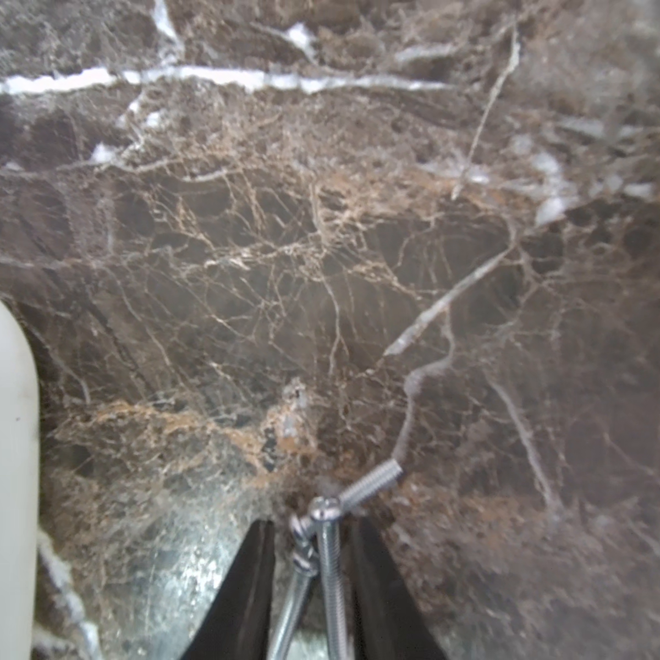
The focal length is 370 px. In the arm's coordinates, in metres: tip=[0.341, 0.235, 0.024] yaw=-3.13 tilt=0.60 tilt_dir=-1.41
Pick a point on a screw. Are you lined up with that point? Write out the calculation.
Screw: at (326, 512)
Going straight down, the gripper lands at: (309, 533)
Error right in the picture ~ 0.004 m
Error up in the picture ~ 0.006 m
Picture right, in the arm's axes = (cos(yaw), sin(yaw)) = (cos(-3.13), sin(-3.13)) = (-1.000, -0.012)
Picture up, in the arm's axes = (-sin(yaw), cos(yaw)) = (0.012, -1.000)
Move = error right * picture right + error up * picture up = 0.004 * (-1.000, -0.012) + 0.006 * (0.012, -1.000) = (-0.004, -0.006) m
Target = tip + move = (0.341, 0.235) + (-0.004, -0.006) = (0.337, 0.229) m
Length of the move = sqrt((-0.004)**2 + (-0.006)**2) = 0.007 m
Lined up (within 0.02 m)? 0.007 < 0.02, so yes
